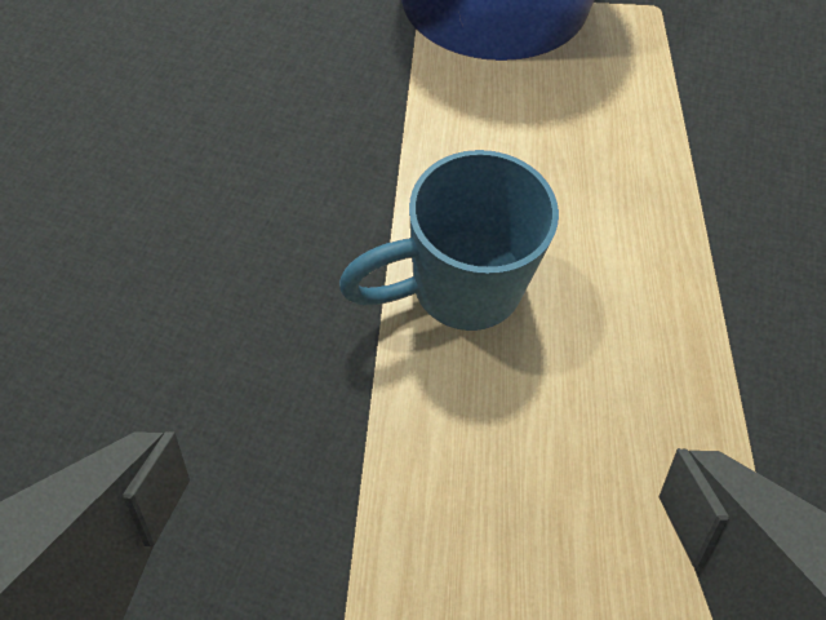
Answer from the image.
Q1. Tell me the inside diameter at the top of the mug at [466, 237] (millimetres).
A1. 66

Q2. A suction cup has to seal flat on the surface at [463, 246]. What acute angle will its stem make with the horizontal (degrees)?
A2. 90

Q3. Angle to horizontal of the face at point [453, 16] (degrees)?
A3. 87

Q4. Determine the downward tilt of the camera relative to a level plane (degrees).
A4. 65

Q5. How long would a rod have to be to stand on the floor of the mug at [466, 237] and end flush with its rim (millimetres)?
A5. 68

